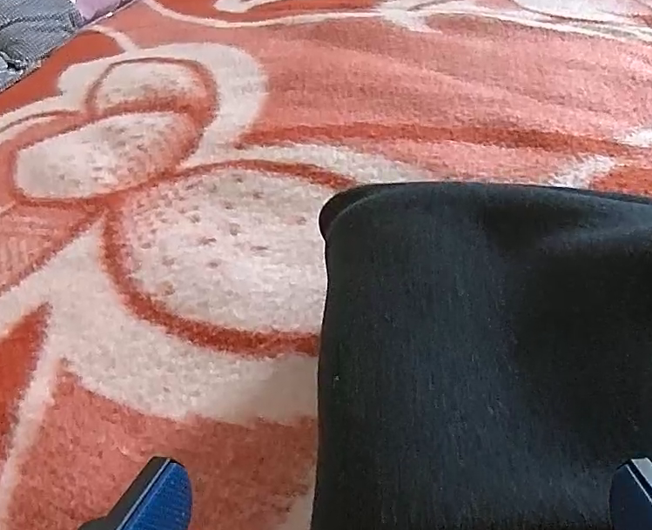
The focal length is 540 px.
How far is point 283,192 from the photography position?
344 millimetres

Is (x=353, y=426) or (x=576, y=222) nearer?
(x=353, y=426)

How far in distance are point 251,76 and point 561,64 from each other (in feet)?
0.960

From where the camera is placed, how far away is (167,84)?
0.510 meters

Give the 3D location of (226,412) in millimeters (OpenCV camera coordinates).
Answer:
(-44, 63, 225)

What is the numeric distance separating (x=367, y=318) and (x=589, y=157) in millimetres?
247

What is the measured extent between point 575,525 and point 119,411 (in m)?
0.197

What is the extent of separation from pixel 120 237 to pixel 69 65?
474 mm

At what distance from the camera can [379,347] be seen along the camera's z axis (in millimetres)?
160

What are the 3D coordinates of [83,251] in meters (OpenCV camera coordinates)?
(-0.160, -0.011, 0.328)

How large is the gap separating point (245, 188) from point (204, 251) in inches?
2.53

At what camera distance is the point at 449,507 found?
4.69 inches

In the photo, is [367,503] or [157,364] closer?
[367,503]

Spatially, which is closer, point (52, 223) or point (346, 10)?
point (52, 223)

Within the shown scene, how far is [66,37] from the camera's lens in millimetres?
750

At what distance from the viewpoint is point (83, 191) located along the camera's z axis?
1.270 ft

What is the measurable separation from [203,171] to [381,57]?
0.723 ft

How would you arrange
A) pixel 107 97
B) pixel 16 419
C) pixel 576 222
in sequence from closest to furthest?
pixel 576 222, pixel 16 419, pixel 107 97

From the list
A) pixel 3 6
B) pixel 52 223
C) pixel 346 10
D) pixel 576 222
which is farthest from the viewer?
pixel 3 6

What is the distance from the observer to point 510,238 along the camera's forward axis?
0.188 metres

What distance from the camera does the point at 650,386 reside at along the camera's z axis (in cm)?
13.9

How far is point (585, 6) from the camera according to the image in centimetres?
59.2

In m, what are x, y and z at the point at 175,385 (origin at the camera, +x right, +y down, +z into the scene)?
(-0.071, 0.055, 0.240)
